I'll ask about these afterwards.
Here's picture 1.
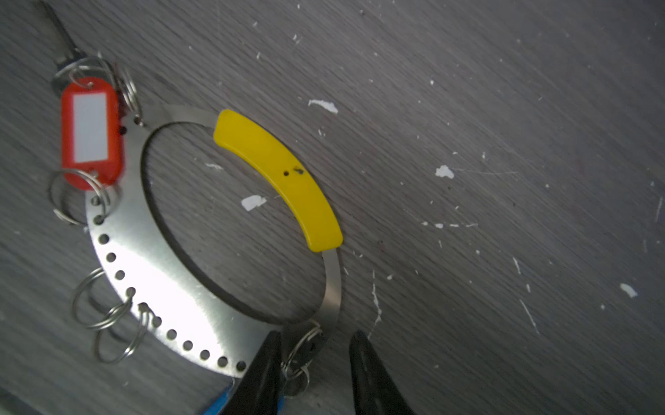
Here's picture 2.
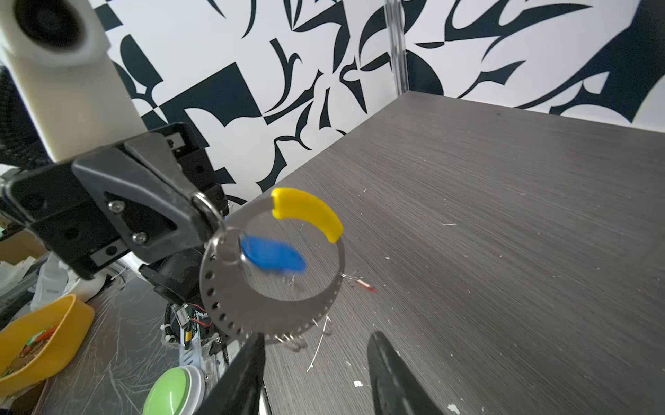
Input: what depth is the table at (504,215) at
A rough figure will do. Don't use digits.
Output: thirty-seven centimetres
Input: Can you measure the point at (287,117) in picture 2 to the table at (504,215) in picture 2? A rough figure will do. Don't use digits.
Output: fifty-seven centimetres
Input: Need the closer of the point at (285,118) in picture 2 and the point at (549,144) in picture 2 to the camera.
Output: the point at (549,144) in picture 2
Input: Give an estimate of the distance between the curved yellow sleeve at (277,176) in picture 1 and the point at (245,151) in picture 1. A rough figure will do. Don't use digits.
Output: two centimetres
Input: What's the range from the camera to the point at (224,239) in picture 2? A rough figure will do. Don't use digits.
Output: eleven centimetres
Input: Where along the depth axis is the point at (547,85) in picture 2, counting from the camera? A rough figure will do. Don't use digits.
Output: forty-eight centimetres
